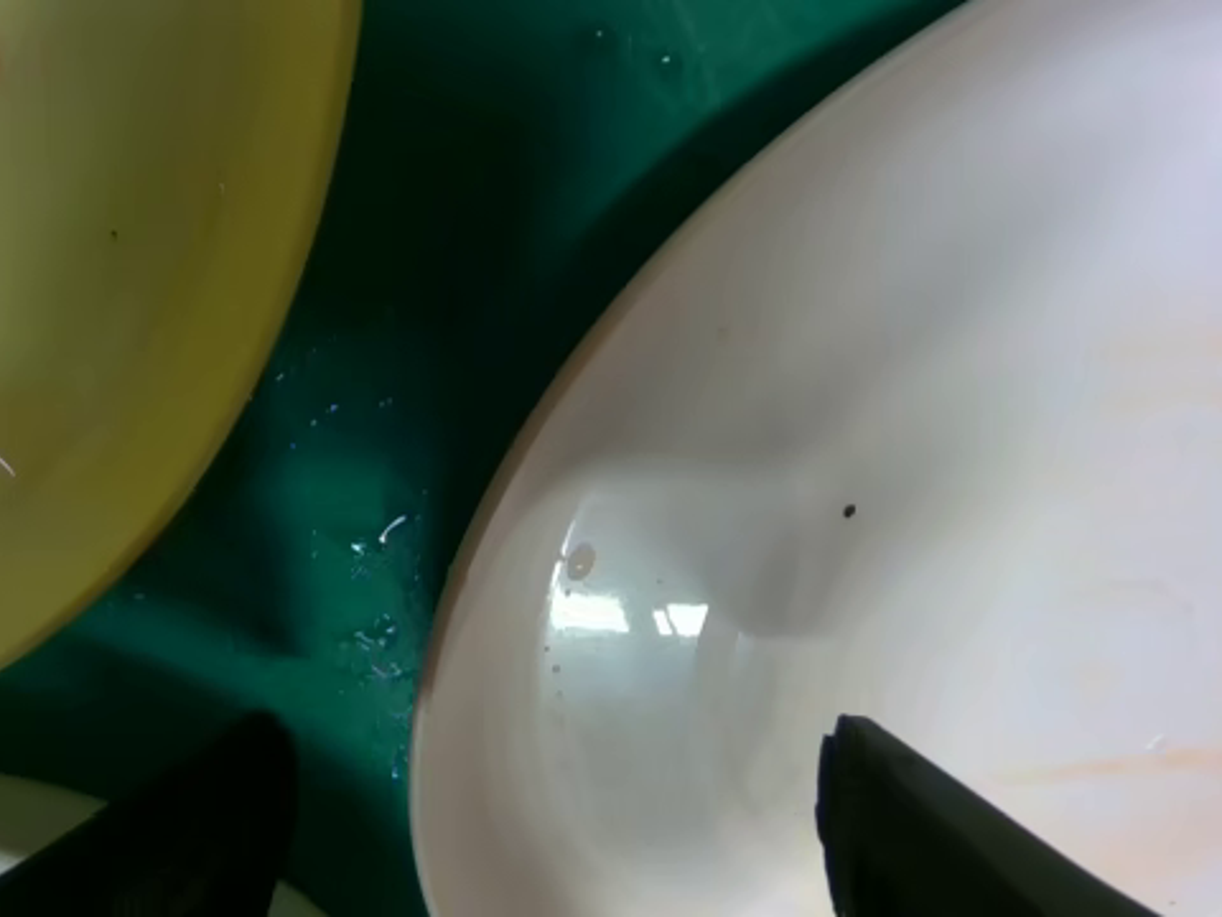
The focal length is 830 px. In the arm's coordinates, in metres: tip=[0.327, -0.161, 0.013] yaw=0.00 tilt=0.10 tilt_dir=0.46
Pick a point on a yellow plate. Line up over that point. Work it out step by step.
Yellow plate: pixel (26, 243)
Going straight down, the gripper lands at: (544, 686)
Offset right in the image ≈ -0.051 m
Offset up in the image ≈ 0.055 m
Image right, in the arm's axes = (cos(yaw), sin(yaw)) = (cos(0.00), sin(0.00)) = (1.000, 0.000)
Image up, in the arm's axes = (-sin(yaw), cos(yaw)) = (0.000, 1.000)
Move = offset right × image right + offset up × image up = -0.051 × (1.000, 0.000) + 0.055 × (0.000, 1.000) = (-0.051, 0.055) m
New position = tip + move = (0.327, -0.161) + (-0.051, 0.055) = (0.276, -0.106) m
Length of the move = √((-0.051)² + 0.055²) = 0.075 m
Lined up before moving (within 0.02 m)? 0.075 ≥ 0.02, so no
